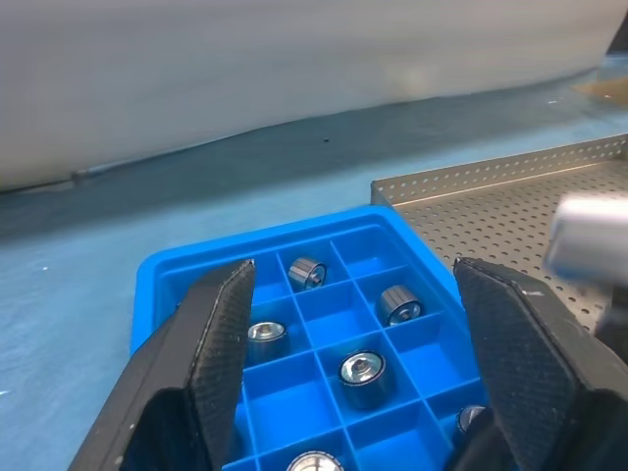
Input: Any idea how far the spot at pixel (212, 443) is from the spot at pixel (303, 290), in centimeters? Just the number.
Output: 26.1
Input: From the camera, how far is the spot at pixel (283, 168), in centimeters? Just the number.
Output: 55.2
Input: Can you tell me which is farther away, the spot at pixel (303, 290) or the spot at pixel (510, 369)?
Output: spot at pixel (303, 290)
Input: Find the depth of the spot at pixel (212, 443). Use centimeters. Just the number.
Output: 6.9
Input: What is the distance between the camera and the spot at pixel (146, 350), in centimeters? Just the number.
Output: 6.8
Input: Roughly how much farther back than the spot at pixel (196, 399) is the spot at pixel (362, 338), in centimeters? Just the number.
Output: 21.0
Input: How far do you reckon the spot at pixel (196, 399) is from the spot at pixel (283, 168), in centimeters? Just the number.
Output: 50.5
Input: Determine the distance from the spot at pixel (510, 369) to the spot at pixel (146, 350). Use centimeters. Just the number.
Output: 7.0
